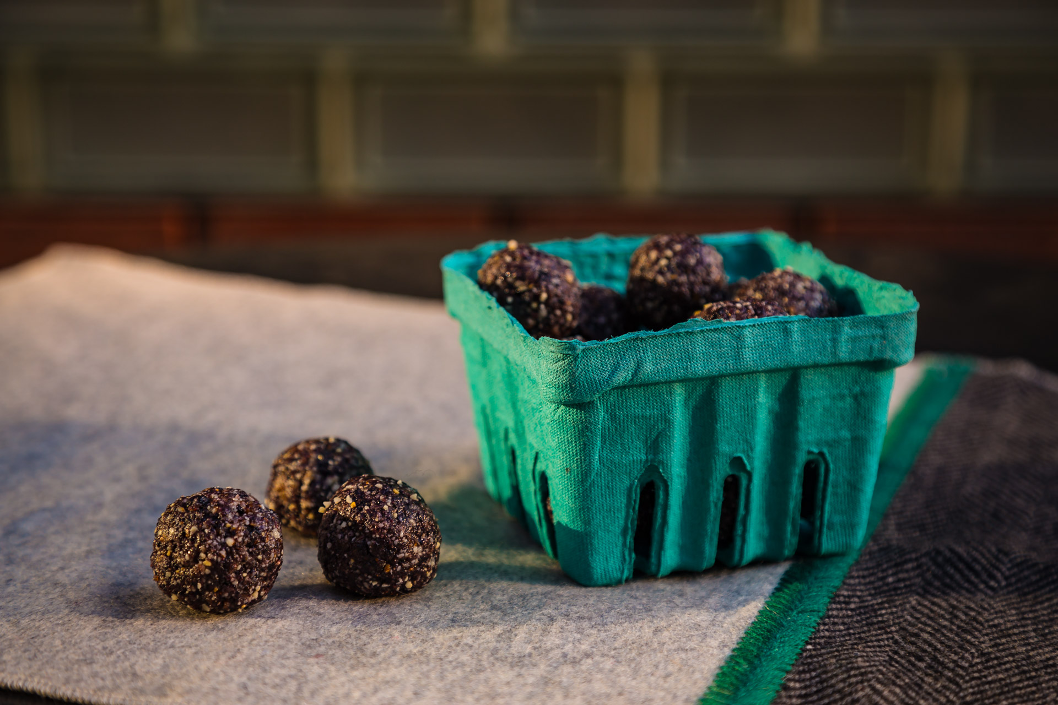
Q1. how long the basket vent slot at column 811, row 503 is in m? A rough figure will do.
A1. Approx. 0.03 metres

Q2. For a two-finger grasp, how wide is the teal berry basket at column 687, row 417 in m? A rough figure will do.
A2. Approx. 0.12 metres

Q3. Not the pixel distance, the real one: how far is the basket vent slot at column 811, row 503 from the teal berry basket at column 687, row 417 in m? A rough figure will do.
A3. Approx. 0.06 metres

